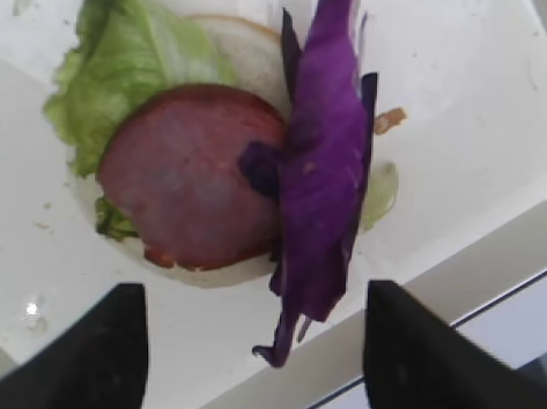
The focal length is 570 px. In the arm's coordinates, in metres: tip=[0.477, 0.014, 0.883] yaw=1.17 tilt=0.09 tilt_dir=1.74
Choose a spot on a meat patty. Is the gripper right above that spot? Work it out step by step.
Meat patty: pixel (190, 172)
Going straight down, the gripper lands at: (240, 226)
Gap right in the image ≈ -0.014 m
Gap up in the image ≈ 0.018 m
Image right, in the arm's axes = (cos(yaw), sin(yaw)) = (cos(1.17), sin(1.17)) = (0.390, 0.921)
Image up, in the arm's axes = (-sin(yaw), cos(yaw)) = (-0.921, 0.390)
Move = gap right · image right + gap up · image up = -0.014 · (0.390, 0.921) + 0.018 · (-0.921, 0.390) = (-0.022, -0.006) m
Target = tip + move = (0.477, 0.014) + (-0.022, -0.006) = (0.455, 0.008) m
Length of the move = √((-0.022)² + (-0.006)²) = 0.023 m
Lined up (within 0.02 m)? 0.023 ≥ 0.02, so no
